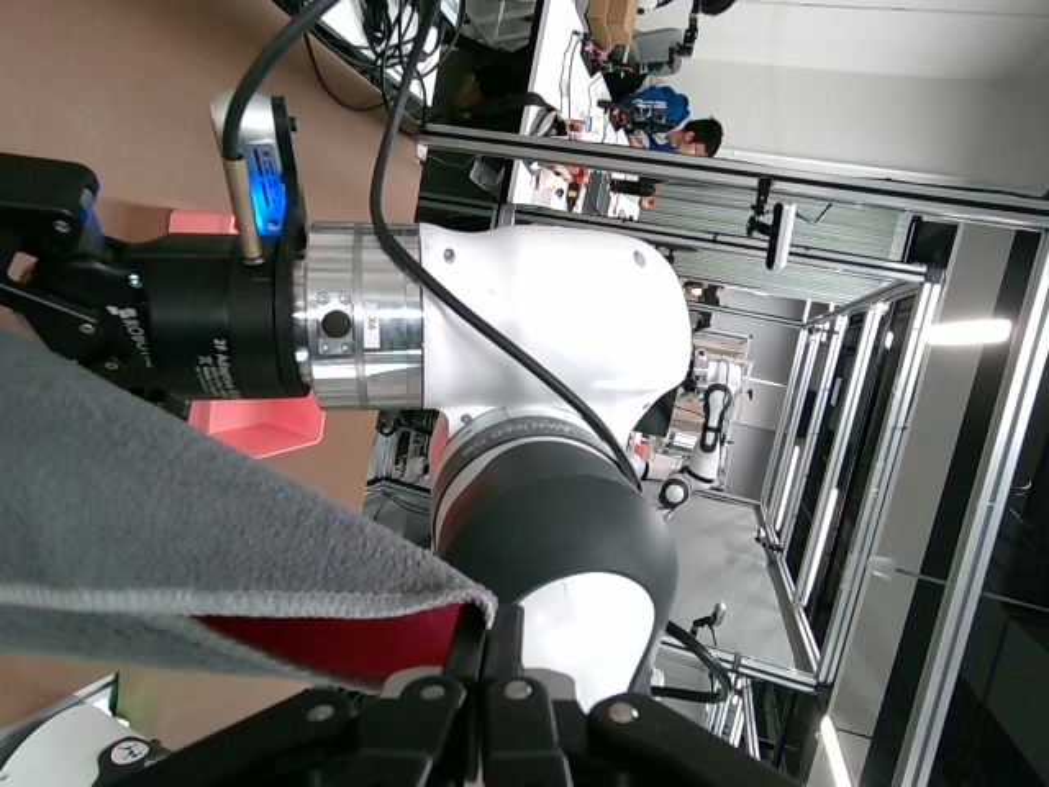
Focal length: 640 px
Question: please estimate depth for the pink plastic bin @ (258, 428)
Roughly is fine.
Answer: The estimated depth of the pink plastic bin @ (258, 428) from the camera is 104 centimeters.

